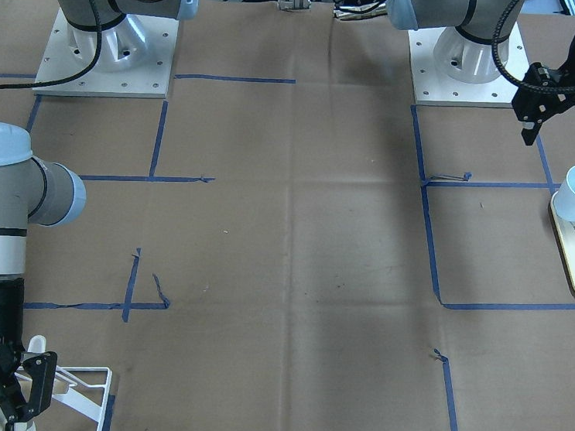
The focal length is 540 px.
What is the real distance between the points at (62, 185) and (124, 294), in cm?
27.9
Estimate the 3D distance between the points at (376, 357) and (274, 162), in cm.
40.0
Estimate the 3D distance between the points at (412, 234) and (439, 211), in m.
0.067
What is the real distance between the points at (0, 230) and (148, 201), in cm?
42.3
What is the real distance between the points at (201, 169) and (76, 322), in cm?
33.2
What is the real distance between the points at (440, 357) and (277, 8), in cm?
81.7
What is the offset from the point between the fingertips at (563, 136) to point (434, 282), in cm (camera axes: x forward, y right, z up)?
25.6, -10.3, -19.8
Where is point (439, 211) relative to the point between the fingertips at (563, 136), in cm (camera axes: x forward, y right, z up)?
32.1, -8.2, -7.9
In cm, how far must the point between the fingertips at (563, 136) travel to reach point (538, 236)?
34.4
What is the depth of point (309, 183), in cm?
96.7
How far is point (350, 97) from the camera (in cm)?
108.4
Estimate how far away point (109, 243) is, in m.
0.896
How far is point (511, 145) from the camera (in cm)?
103.9
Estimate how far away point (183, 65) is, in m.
1.098
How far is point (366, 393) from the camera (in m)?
0.795
